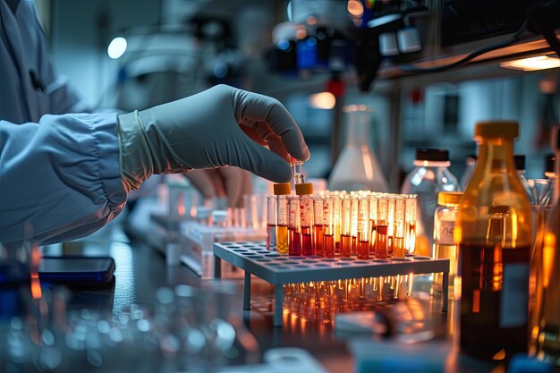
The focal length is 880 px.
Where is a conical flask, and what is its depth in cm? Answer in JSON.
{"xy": [357, 156], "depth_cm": 135.9}
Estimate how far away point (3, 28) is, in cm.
131.6
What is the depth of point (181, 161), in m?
0.993
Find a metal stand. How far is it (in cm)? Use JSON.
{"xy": [318, 268], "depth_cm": 86.4}
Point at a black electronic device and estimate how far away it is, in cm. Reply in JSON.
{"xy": [76, 270], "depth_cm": 104.1}
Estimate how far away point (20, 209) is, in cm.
95.6
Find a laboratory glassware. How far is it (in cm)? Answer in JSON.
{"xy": [495, 248], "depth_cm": 80.7}
